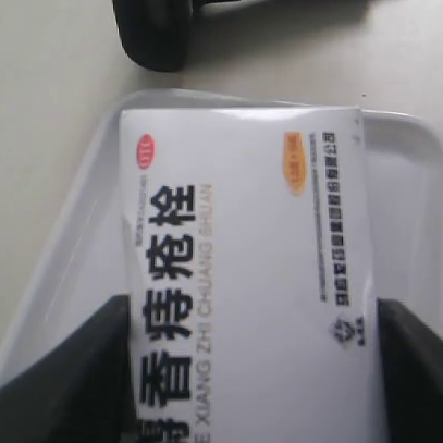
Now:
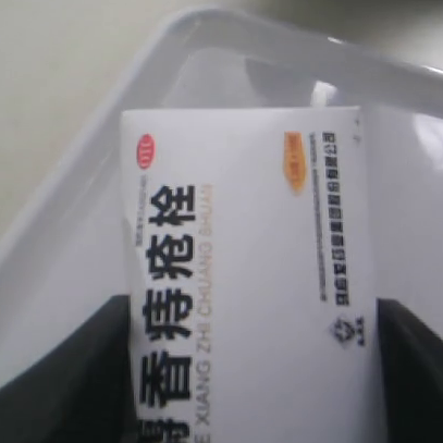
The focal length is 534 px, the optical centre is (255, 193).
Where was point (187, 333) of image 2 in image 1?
moved
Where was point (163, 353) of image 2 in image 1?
moved
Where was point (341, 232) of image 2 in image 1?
moved
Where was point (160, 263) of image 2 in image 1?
moved
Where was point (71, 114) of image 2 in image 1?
[48, 210]
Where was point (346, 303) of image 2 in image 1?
moved
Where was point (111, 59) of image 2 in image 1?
[73, 156]
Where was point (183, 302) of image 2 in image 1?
moved
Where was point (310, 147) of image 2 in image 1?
moved
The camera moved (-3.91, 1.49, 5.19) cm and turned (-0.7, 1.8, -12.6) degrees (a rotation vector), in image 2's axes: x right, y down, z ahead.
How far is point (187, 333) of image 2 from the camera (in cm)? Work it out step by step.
Match in image 1: it moved, so can't triangulate
Estimated depth ≈ 9.7 cm
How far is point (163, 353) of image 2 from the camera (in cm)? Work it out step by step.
Match in image 1: it moved, so can't triangulate
Estimated depth ≈ 9.7 cm
